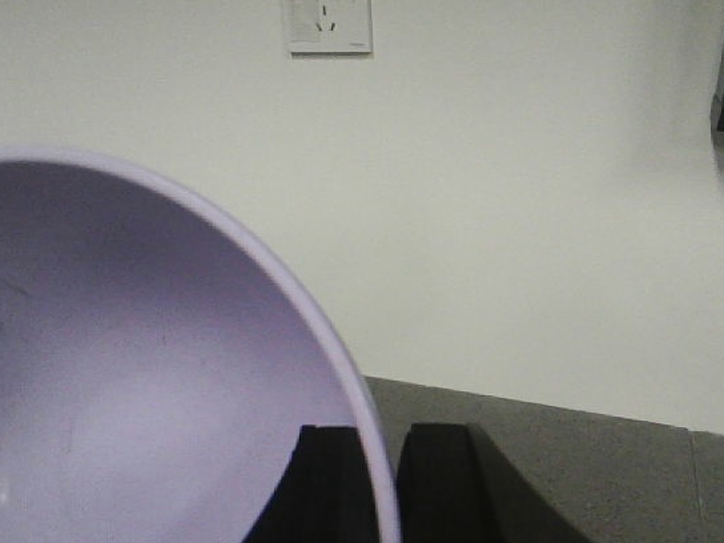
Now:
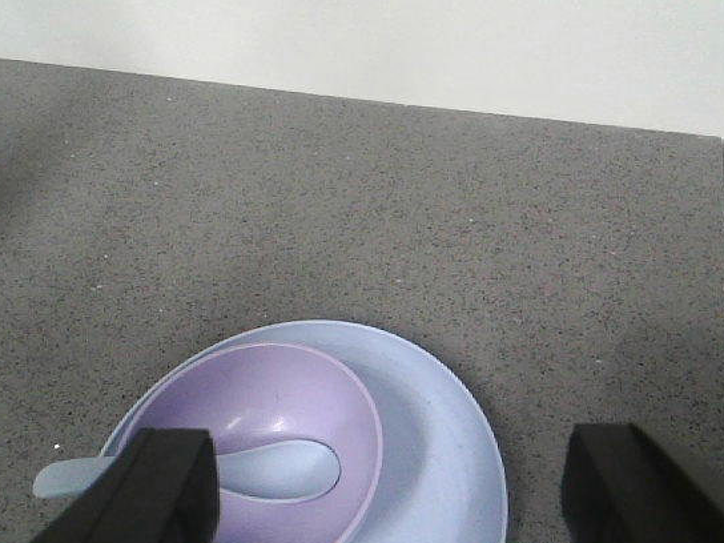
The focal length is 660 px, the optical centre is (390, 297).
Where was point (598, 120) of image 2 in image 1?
[585, 408]
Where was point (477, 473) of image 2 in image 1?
out of view
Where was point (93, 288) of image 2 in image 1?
hidden
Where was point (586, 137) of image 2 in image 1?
[577, 421]
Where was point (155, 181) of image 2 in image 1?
hidden
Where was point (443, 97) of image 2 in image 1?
[459, 382]
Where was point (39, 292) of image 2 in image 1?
hidden
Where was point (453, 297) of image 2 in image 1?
out of view
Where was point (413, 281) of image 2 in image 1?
hidden
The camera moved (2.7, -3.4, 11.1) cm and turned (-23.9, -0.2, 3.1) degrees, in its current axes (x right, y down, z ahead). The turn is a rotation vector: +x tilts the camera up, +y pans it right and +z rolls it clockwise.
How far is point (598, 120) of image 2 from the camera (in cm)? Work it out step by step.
In image 1: (585, 408)
Lens distortion: small
With the camera's turn undone = (585, 408) rotated by (23.9, 0.2, -3.1) degrees = (590, 117)
Disparity in x = 590 − 598 = -8 px, too small to triangulate
Depth ≈ 57.4 cm
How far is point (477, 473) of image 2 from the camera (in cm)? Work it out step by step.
In image 1: out of view, so can't triangulate
Depth ≈ 35.6 cm
